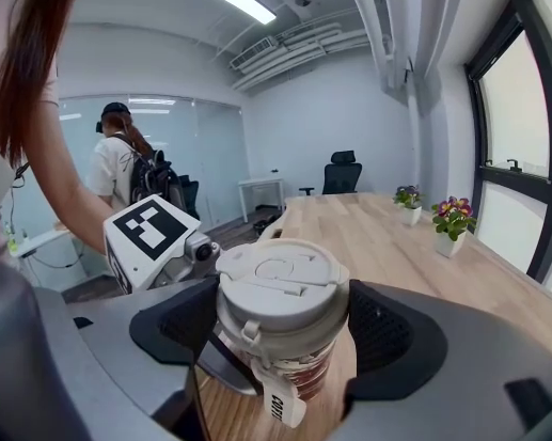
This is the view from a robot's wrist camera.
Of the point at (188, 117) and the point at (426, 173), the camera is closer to the point at (426, 173).
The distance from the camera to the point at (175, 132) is 218 cm.
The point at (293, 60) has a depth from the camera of 191 cm.
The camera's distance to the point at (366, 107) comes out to 188 cm.
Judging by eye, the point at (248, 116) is 318 cm from the camera.
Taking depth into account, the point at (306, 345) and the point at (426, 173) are 237 cm apart.
